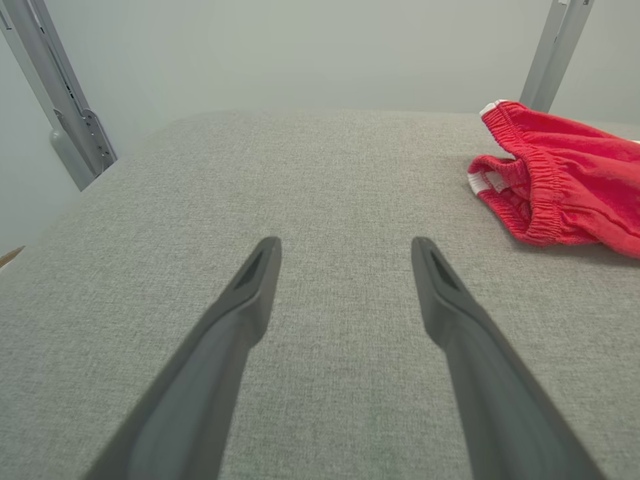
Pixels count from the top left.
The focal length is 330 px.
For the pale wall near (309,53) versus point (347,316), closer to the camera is point (347,316).
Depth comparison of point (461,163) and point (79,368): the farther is point (461,163).
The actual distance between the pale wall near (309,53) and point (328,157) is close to 439 mm.
